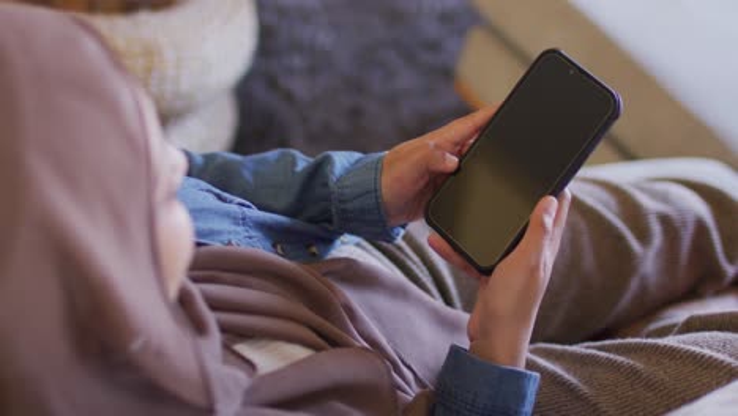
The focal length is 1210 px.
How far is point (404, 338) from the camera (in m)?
0.844
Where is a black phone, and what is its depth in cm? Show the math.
Location: (522, 158)
Opposite edges: (453, 246), (588, 73)
Size in the image = sqrt((588 - 453)^2 + (246 - 73)^2) = 219 px
Real size ≈ 15.2 cm
Distance = focal length * real size / size in the image = 1210 * 15.2 / 219 = 84.0 cm
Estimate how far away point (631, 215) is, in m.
0.943
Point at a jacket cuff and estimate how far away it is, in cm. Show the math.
Location: (363, 200)
Opposite edges: (358, 159), (368, 238)
Size in the image = sqrt((368 - 358)^2 + (238 - 159)^2) = 80 px
Real size ≈ 5.7 cm
Distance = focal length * real size / size in the image = 1210 * 5.7 / 80 = 86.2 cm
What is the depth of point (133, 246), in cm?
61.1
